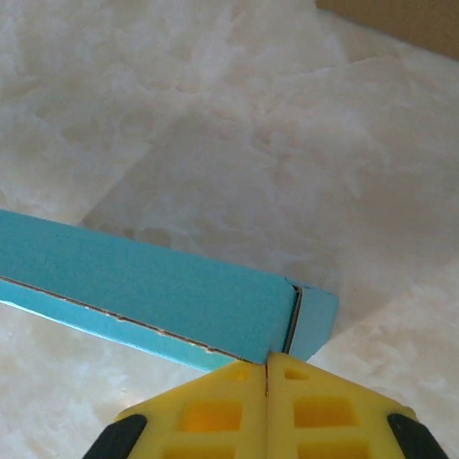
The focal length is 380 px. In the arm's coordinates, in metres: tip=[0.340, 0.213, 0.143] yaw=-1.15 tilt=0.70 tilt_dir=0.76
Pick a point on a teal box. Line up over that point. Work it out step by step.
Teal box: pixel (202, 313)
Where the gripper would land: (325, 339)
Offset right in the picture ≈ -0.014 m
Offset up in the picture ≈ 0.015 m
Picture right, in the arm's axes = (cos(yaw), sin(yaw)) = (cos(-1.15), sin(-1.15)) = (0.408, -0.913)
Picture up, in the arm's axes = (-sin(yaw), cos(yaw)) = (0.913, 0.408)
Move = offset right × picture right + offset up × picture up = -0.014 × (0.408, -0.913) + 0.015 × (0.913, 0.408) = (0.008, 0.019) m
New position = tip + move = (0.340, 0.213) + (0.008, 0.019) = (0.348, 0.232) m
Distance to move = √(0.008² + 0.019²) = 0.021 m
Lined up already (within 0.02 m)? 0.021 ≥ 0.02, so no
